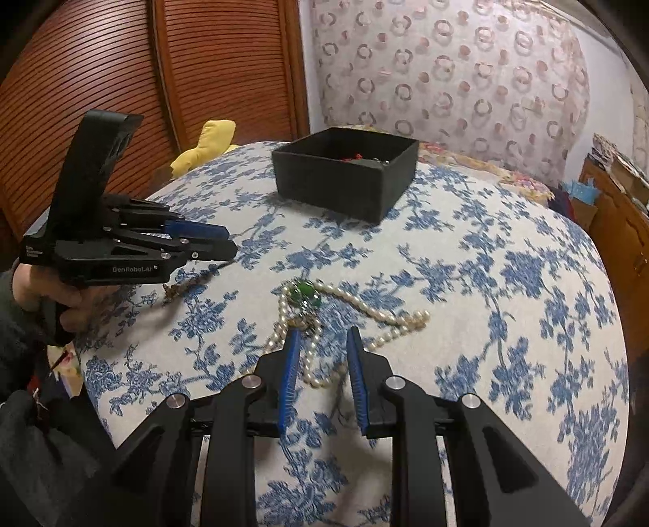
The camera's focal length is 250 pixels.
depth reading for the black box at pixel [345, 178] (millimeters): 216
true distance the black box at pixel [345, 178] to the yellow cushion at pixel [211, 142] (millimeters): 582
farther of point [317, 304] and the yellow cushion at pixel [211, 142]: yellow cushion at pixel [211, 142]
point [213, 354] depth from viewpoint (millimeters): 146
